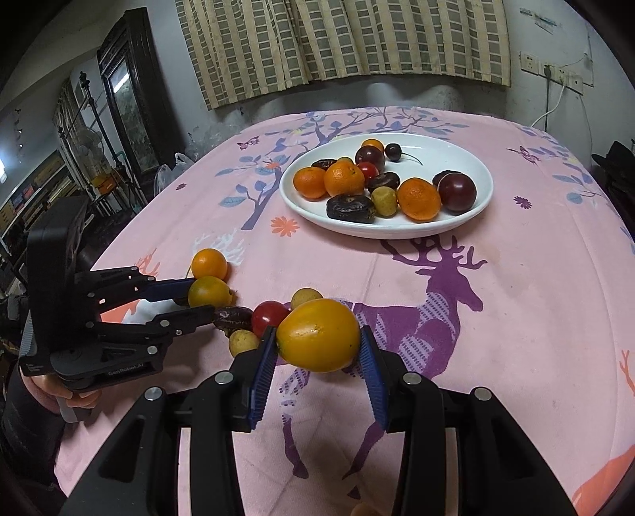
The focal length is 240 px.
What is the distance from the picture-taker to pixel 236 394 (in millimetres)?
70

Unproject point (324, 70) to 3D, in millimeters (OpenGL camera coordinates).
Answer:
(21, 728, -671)

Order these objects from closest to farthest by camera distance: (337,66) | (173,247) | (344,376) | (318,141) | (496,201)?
(344,376), (496,201), (173,247), (318,141), (337,66)

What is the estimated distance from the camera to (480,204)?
0.590 ft

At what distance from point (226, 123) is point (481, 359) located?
1.499 m

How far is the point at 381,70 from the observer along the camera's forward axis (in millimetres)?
689

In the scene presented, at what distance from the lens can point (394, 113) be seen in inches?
17.70

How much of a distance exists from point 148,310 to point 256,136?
1.634ft

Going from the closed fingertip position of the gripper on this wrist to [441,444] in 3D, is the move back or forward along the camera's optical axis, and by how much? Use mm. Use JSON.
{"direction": "back", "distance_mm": 84}

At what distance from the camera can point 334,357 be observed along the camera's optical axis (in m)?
0.112

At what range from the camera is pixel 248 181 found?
0.378 meters

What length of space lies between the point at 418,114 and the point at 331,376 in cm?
55.6

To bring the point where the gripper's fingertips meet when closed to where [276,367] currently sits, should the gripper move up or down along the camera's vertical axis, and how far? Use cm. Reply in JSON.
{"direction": "down", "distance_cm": 3.3}

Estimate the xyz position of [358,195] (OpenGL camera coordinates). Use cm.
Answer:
(3.9, 7.3, -22.9)

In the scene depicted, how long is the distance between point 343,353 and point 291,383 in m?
0.062

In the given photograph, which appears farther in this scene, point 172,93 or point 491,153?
point 172,93

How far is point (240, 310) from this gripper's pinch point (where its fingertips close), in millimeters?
77

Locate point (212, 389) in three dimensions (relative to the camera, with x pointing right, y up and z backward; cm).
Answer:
(-3.4, -3.8, -6.7)

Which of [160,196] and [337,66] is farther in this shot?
[337,66]

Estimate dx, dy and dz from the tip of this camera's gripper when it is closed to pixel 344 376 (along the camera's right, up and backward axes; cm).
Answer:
(1.6, -3.3, -1.9)

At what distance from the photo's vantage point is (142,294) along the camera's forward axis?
17.8cm

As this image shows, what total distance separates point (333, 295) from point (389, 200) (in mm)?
106

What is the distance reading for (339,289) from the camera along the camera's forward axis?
0.196m

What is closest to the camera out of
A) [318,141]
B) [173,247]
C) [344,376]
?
[344,376]

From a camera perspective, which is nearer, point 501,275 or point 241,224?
point 501,275

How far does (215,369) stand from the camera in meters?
0.170

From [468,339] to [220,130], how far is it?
1.335m
